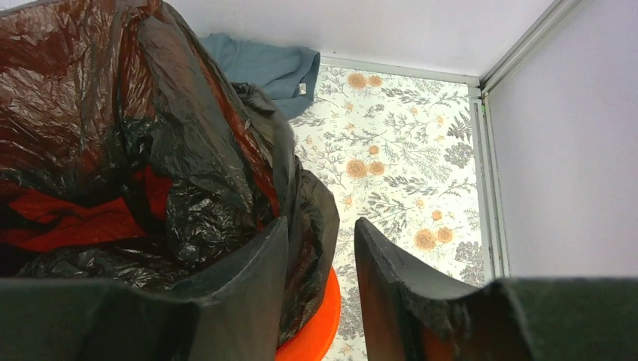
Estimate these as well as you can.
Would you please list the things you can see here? I can see a black plastic bag, a grey-blue cloth, a round orange object, a floral surface, pale walls and two dark gripper fingers.
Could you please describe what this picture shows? Two dark gripper fingers reach toward a crumpled black plastic bag with something red showing through it, on a floral-patterned surface with a folded grey-blue cloth near a pale wall.
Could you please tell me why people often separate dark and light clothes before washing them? They do it so that dye from the dark clothes doesn't stain the light ones.
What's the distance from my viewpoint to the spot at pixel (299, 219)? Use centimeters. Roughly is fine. 17 cm
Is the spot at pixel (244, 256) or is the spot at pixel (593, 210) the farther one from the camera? the spot at pixel (593, 210)
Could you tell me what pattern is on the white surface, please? It has a floral pattern with orange-tan blooms and grey leafy sprigs.
